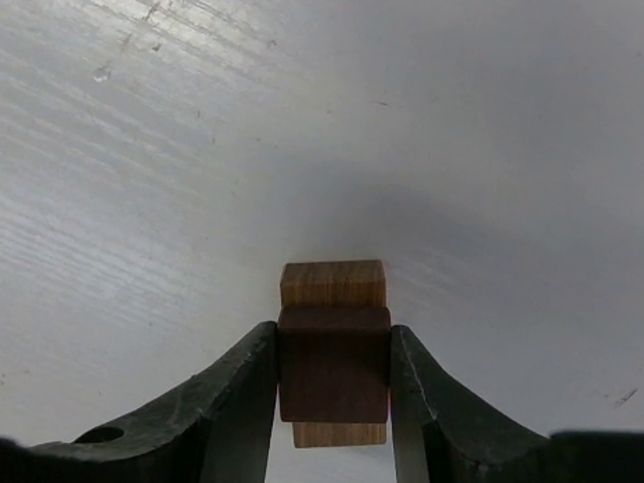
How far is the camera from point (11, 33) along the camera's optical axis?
14.5 cm

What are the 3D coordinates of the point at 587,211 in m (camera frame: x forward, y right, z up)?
(0.160, 0.081, 0.009)

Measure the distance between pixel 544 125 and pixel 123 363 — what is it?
5.88 inches

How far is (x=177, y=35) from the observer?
5.71 inches

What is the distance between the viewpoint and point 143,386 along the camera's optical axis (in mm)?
182

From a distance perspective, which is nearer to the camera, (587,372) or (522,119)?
(522,119)

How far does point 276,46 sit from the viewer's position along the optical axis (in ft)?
0.48

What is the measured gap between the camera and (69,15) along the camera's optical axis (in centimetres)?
14.4

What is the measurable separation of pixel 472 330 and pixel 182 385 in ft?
0.35

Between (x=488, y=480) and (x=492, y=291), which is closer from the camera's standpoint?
(x=488, y=480)

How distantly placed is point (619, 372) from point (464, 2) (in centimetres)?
13.2

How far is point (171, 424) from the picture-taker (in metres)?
0.08

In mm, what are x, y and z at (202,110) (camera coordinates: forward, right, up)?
(151, -32, 36)

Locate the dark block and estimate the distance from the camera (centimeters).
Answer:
(335, 372), 13.7 centimeters

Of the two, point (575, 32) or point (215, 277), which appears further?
point (215, 277)

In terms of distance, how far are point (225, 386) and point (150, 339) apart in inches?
3.45

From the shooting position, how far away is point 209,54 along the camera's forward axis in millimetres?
146

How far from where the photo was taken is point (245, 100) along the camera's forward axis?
0.15 metres
